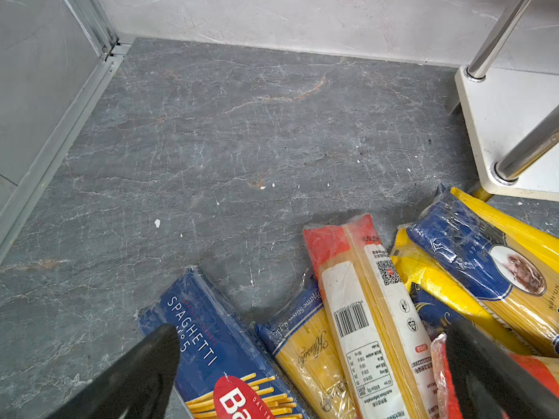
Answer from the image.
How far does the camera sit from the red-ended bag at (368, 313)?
0.242 m
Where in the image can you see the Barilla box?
(219, 376)
